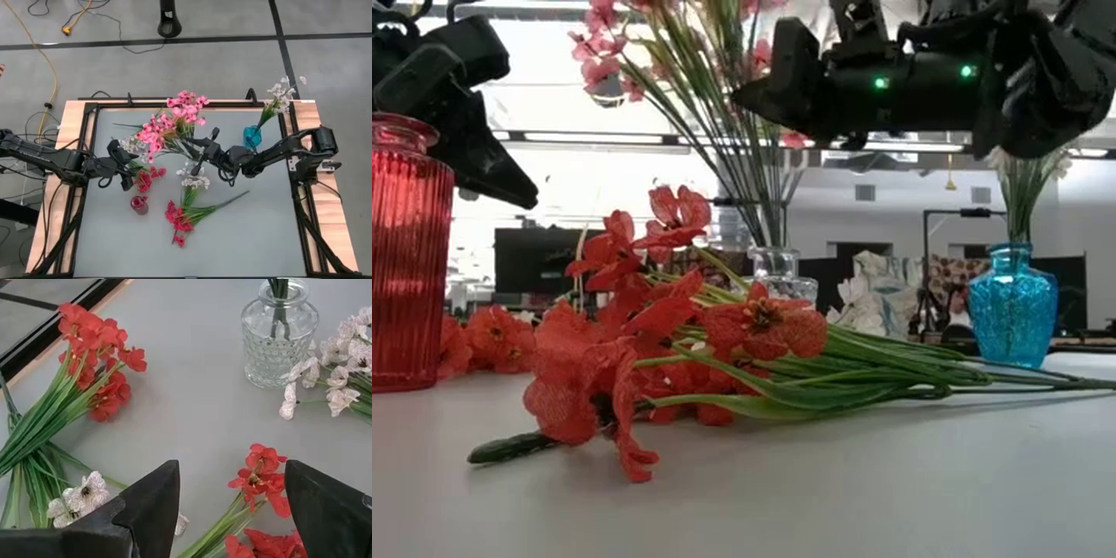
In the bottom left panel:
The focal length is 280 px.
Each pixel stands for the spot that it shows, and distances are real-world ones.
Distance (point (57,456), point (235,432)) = 7.2 inches
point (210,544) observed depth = 8.1 inches
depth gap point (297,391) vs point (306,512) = 8.8 inches
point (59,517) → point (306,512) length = 7.6 inches
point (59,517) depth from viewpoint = 8.5 inches
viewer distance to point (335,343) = 12.4 inches
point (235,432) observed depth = 11.2 inches
